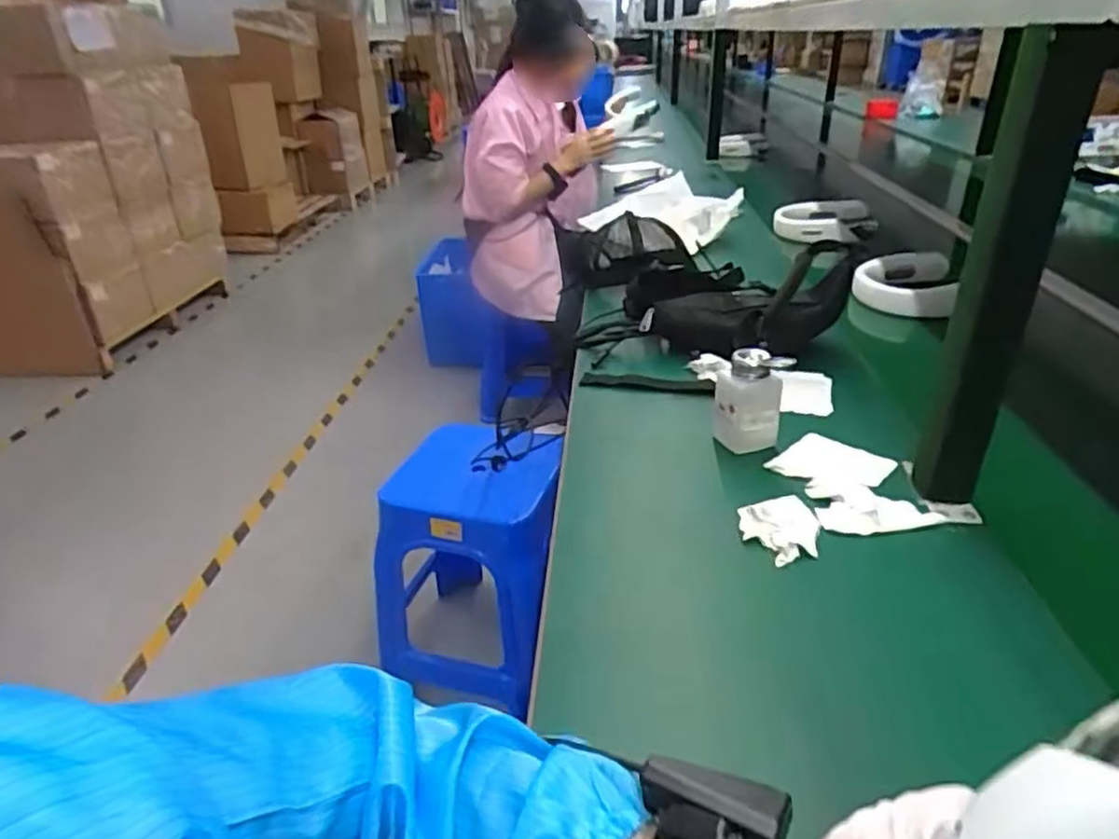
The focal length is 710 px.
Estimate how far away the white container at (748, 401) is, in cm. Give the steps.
Endpoints: (758, 348), (736, 455)
True size ≈ 11.6 cm
Apparent size = √((758 - 736)² + (455 - 348)²) = 109 px
Distance = focal length · true size / apparent size = 710 · 11.6 / 109 = 75.6 cm
